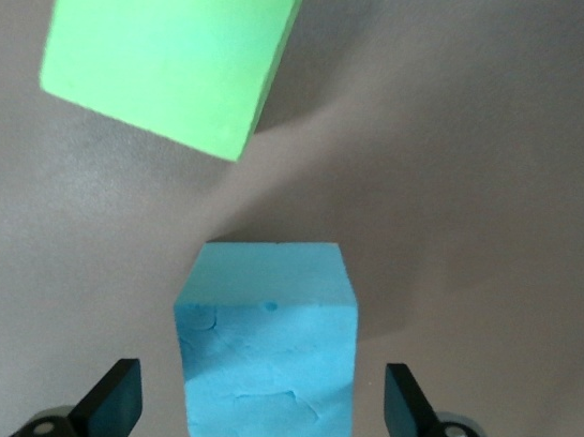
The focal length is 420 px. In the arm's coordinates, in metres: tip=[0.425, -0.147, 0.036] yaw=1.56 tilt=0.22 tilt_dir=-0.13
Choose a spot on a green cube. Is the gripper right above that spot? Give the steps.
Green cube: pixel (175, 50)
Where the gripper would land: (263, 384)
Error right in the image: about -0.016 m
Error up in the image: about 0.121 m
Image right, in the arm's axes = (cos(yaw), sin(yaw)) = (cos(1.56), sin(1.56)) = (0.011, 1.000)
Image up, in the arm's axes = (-sin(yaw), cos(yaw)) = (-1.000, 0.011)
Move = error right * image right + error up * image up = -0.016 * (0.011, 1.000) + 0.121 * (-1.000, 0.011) = (-0.121, -0.015) m
Goal = tip + move = (0.425, -0.147) + (-0.121, -0.015) = (0.304, -0.162) m
Distance to move = sqrt((-0.121)^2 + (-0.015)^2) = 0.122 m
Lined up (within 0.02 m)? 0.122 >= 0.02, so no
